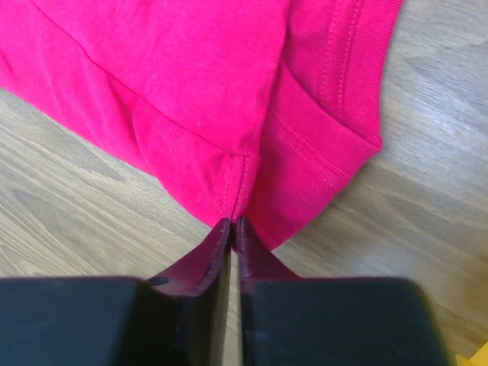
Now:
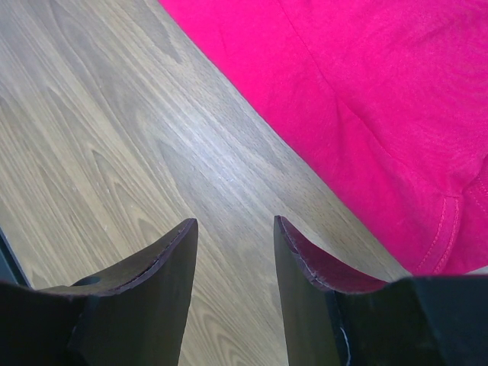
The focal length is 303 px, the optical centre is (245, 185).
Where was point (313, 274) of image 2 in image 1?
on the gripper
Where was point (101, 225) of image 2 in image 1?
hidden
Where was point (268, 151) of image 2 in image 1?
[101, 164]
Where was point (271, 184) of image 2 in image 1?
[118, 197]
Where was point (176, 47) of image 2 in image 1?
out of view
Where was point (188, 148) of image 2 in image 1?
[39, 188]
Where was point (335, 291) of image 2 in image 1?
on the gripper
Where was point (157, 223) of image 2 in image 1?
[49, 271]
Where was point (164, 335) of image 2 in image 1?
on the gripper
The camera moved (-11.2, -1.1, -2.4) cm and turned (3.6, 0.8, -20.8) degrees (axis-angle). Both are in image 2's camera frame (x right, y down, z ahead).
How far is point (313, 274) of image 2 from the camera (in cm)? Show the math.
Same point in image 1: it moves with the camera, so can't triangulate
Estimated depth ≈ 7.9 cm
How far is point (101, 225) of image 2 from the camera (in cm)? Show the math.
Same point in image 1: hidden, so can't triangulate
Estimated depth ≈ 30.6 cm
